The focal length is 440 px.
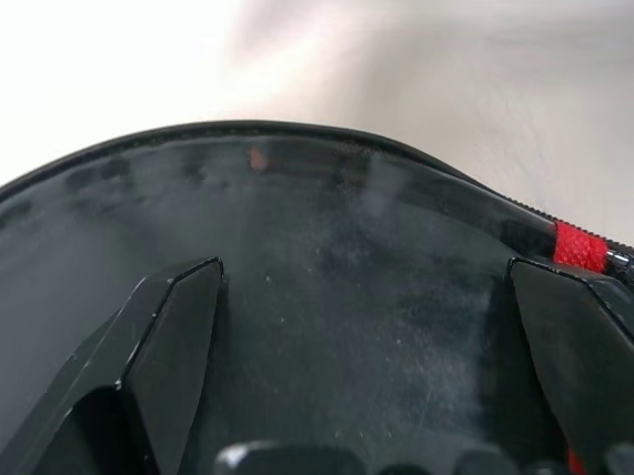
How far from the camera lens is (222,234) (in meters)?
0.112

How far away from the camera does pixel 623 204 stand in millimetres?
127

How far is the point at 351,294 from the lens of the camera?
0.336 feet

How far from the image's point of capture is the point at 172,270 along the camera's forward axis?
3.68 inches

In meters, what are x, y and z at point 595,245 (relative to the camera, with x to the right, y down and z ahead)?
(0.062, 0.002, 0.094)

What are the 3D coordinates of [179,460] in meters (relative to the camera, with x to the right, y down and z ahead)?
(-0.023, 0.038, 0.075)

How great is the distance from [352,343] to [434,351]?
0.059 feet

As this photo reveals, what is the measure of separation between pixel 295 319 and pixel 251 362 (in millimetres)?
14

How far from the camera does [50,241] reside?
0.110 meters

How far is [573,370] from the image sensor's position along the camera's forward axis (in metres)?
0.076

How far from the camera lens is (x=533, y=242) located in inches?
3.99

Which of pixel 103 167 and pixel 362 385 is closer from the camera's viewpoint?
pixel 362 385

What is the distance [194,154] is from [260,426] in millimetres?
74

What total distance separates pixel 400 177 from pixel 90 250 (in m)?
0.081

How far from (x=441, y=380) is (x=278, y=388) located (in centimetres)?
3.5

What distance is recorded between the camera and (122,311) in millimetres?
71

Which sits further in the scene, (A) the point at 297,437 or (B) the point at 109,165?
(B) the point at 109,165

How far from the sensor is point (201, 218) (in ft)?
0.376

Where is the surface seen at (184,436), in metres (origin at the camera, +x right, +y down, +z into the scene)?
(-0.023, 0.035, 0.078)

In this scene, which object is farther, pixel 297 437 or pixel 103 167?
pixel 103 167

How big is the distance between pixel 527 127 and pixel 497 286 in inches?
2.90
